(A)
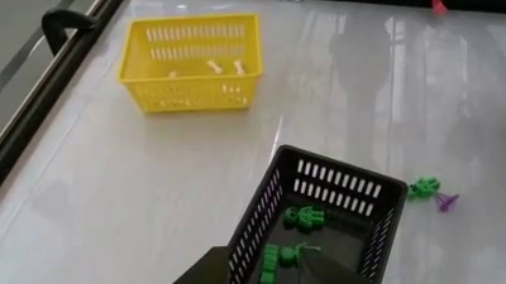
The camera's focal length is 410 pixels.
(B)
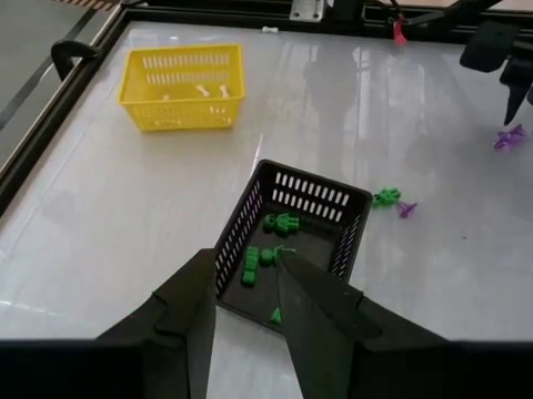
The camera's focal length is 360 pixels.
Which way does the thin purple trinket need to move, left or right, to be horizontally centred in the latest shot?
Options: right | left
left
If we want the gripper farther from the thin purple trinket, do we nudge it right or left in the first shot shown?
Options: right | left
left
